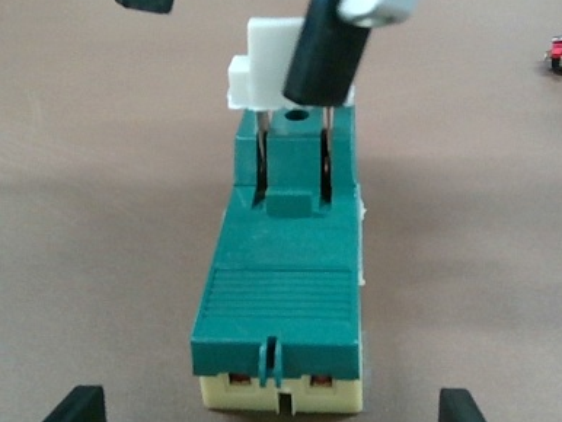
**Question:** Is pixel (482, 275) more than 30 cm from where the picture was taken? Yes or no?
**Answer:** no

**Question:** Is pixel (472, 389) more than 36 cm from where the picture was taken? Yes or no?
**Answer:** no

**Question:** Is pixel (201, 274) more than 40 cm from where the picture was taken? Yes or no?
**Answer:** no

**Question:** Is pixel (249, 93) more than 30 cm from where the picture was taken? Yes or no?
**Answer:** no

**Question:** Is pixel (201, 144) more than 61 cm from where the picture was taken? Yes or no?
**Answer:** no

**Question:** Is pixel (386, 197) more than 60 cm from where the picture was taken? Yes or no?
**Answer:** no

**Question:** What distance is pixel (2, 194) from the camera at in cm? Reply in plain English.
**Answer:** In camera coordinates, pixel (2, 194) has a depth of 25 cm.

